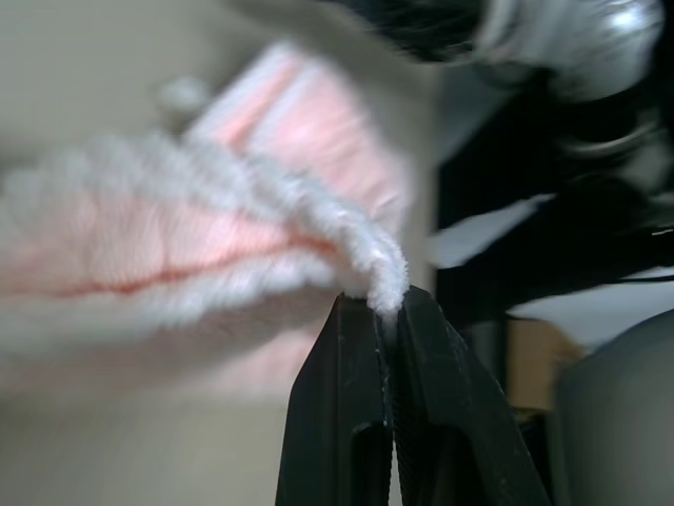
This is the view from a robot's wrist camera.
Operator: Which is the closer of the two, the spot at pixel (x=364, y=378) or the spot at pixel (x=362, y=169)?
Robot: The spot at pixel (x=364, y=378).
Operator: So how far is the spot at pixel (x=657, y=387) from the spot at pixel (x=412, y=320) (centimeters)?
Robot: About 28 centimeters.
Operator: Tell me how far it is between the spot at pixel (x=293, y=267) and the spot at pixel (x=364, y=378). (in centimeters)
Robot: About 3 centimeters.
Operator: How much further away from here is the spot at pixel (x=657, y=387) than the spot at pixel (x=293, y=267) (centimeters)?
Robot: About 18 centimeters.
